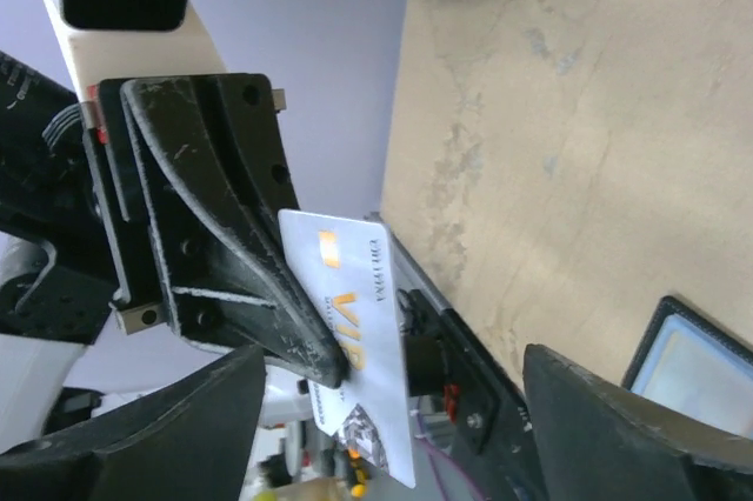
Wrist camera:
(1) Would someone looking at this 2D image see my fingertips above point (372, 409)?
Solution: yes
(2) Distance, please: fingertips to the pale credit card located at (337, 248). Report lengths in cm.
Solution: approximately 3.6 centimeters
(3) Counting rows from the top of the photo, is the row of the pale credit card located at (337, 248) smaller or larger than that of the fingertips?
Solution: smaller
